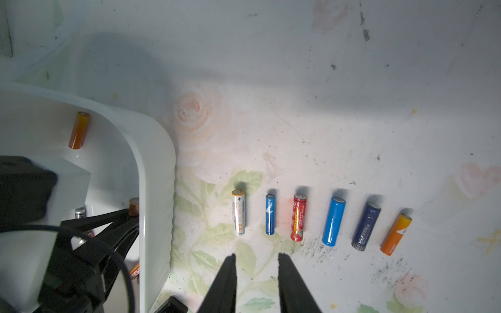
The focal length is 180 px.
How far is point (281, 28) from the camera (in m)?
0.159
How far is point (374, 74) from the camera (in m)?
0.156
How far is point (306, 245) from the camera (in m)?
0.206
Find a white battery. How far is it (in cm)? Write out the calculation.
Location: (238, 212)
Endpoints: (237, 188), (240, 235)
Apparent size = sqrt((240 - 237)**2 + (235 - 188)**2) = 47 px
True size ~ 5.1 cm
Depth = focal length * true size / apparent size = 180 * 5.1 / 47 = 19.5 cm
